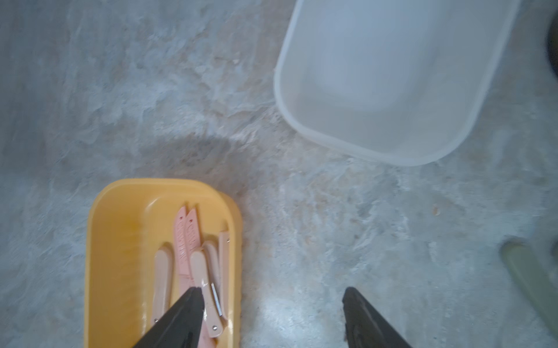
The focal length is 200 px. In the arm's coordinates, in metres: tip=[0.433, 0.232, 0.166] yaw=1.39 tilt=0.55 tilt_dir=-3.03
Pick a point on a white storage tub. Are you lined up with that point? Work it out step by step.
White storage tub: at (384, 71)
Spot straight below the gripper: (293, 235)
Error right in the picture ≈ 0.106 m
Error up in the picture ≈ 0.181 m
Picture right, in the arm's axes = (cos(yaw), sin(yaw)) = (cos(1.39), sin(1.39)) = (0.180, 0.984)
Picture up, in the arm's axes = (-sin(yaw), cos(yaw)) = (-0.984, 0.180)
Move = error right × picture right + error up × picture up = 0.106 × (0.180, 0.984) + 0.181 × (-0.984, 0.180) = (-0.159, 0.137) m
New position = tip + move = (0.433, 0.232) + (-0.159, 0.137) = (0.274, 0.369) m
Distance to move = √((-0.159)² + 0.137²) = 0.210 m
Lined up (within 0.02 m)? 0.210 ≥ 0.02, so no
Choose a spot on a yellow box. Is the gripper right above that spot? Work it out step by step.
Yellow box: at (136, 206)
Spot straight below the gripper: (293, 235)
Error right in the picture ≈ -0.207 m
Error up in the picture ≈ 0.030 m
Picture right, in the arm's axes = (cos(yaw), sin(yaw)) = (cos(1.39), sin(1.39)) = (0.180, 0.984)
Picture up, in the arm's axes = (-sin(yaw), cos(yaw)) = (-0.984, 0.180)
Move = error right × picture right + error up × picture up = -0.207 × (0.180, 0.984) + 0.030 × (-0.984, 0.180) = (-0.067, -0.198) m
New position = tip + move = (0.433, 0.232) + (-0.067, -0.198) = (0.366, 0.034) m
Distance to move = √((-0.067)² + (-0.198)²) = 0.209 m
Lined up (within 0.02 m)? 0.209 ≥ 0.02, so no
